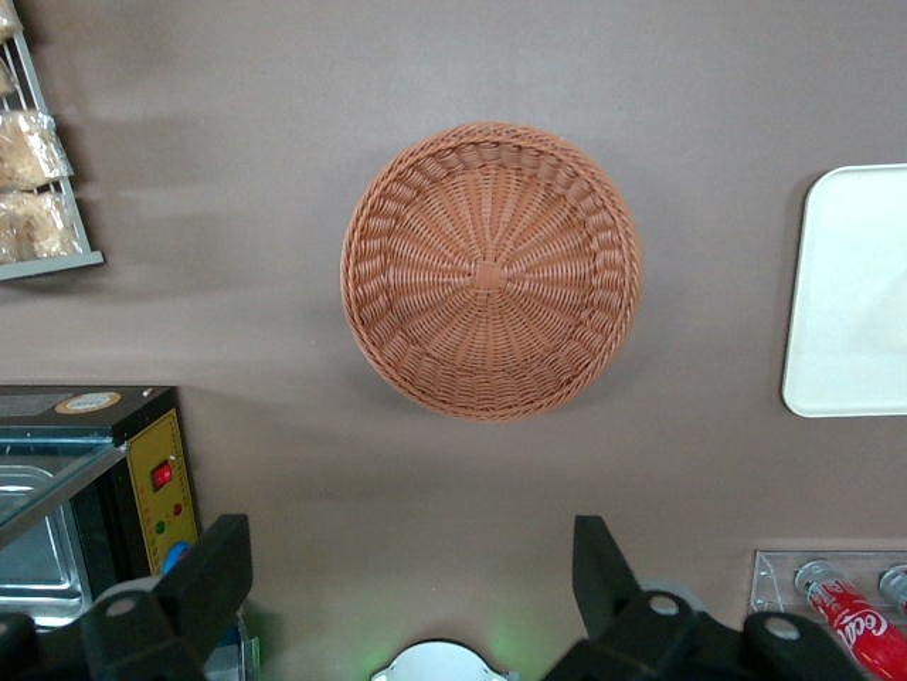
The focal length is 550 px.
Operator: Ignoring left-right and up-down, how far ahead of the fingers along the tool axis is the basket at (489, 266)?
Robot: 42.8 centimeters
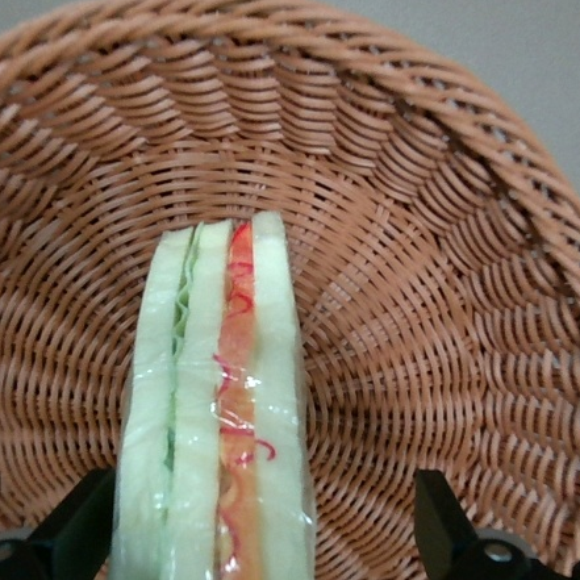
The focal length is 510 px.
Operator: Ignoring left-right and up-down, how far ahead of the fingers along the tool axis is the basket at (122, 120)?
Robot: 3.9 centimeters
